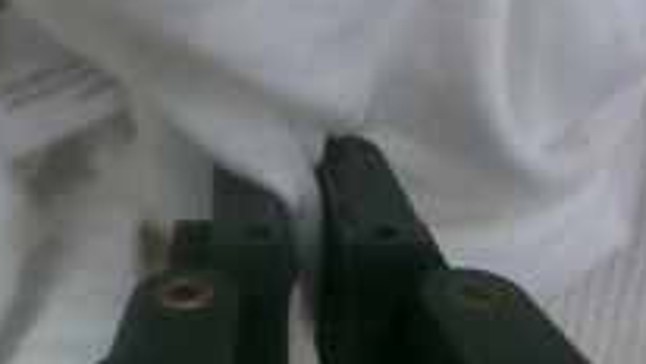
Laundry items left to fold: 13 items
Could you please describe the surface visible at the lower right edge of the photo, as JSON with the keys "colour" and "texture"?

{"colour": "light grey or off-white", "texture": "ribbed"}

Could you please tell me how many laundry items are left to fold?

13 items

How far is the point at (268, 139) from where the picture was taken, in inches? Round it. Number only.

4

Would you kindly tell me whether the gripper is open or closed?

The gripper is closed, or nearly so, with fabric pinched between its jaws.

Tell me how far into the scene the sewn-in label seen at (32, 83) sits, measured from the camera. (Unit: inches) Round it. Number only.

4

From the camera, how far is the garment seen at (302, 180), in inches? Round it. Number only.

4

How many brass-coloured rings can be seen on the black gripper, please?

Two brass-coloured rings

